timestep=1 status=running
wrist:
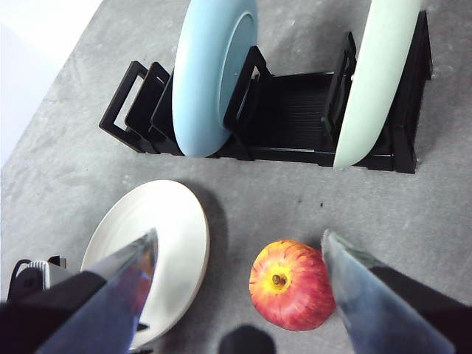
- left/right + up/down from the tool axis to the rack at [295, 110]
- right by 2.6 inches, up by 0.0 inches
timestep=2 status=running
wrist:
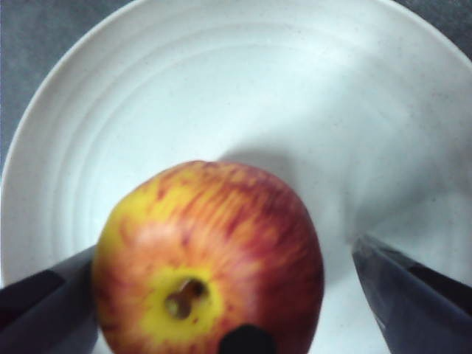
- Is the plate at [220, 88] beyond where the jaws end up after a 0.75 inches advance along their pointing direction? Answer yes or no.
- yes
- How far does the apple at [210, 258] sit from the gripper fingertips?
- roughly 2.2 inches
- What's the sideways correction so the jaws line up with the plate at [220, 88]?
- left by 0.3 inches
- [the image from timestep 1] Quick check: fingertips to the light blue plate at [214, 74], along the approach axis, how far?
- roughly 7.2 inches
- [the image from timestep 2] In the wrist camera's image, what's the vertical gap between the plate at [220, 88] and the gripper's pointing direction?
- up by 2.2 inches
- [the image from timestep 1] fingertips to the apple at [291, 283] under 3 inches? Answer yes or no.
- no
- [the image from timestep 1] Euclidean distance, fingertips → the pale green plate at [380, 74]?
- roughly 5.2 inches
